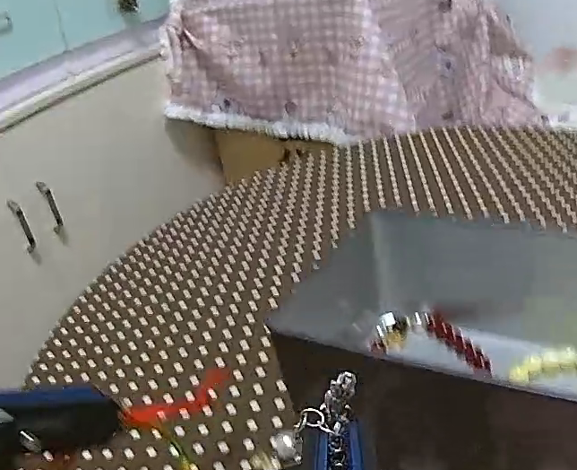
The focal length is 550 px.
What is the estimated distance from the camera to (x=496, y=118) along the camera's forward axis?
1.269 m

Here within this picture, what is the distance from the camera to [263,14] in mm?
1036

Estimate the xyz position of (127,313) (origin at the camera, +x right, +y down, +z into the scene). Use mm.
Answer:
(-105, 49, 346)

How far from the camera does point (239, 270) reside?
1.194 feet

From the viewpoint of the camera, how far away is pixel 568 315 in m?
0.225

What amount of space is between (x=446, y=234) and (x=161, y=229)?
27.0cm

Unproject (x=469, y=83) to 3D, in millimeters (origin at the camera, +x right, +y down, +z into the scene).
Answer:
(428, -373, 1256)

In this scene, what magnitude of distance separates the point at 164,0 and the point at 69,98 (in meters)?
0.396

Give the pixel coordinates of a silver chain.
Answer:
[338,404]

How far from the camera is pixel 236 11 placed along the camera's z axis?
1.064m

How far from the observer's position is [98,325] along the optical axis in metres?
0.342

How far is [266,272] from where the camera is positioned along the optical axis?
1.163ft

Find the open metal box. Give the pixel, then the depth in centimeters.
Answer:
[479, 427], 15.9 centimeters

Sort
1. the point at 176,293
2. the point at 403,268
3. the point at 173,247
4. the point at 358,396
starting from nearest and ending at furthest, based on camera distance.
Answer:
the point at 358,396 < the point at 403,268 < the point at 176,293 < the point at 173,247

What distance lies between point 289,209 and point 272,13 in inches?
28.64

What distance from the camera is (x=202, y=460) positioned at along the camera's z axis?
0.745 feet

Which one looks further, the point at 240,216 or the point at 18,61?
the point at 18,61

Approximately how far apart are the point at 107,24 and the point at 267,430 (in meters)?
1.098

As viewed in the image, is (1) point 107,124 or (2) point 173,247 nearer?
(2) point 173,247
